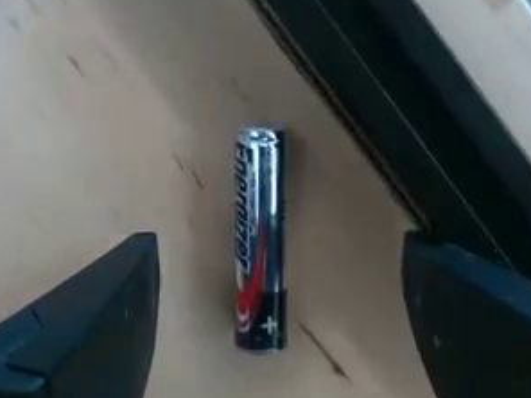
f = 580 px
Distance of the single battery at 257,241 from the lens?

11.1 centimeters

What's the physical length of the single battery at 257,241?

4.3 centimeters

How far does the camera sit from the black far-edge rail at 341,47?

10.5 centimeters

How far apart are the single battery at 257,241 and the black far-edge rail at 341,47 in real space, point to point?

3.9 centimeters

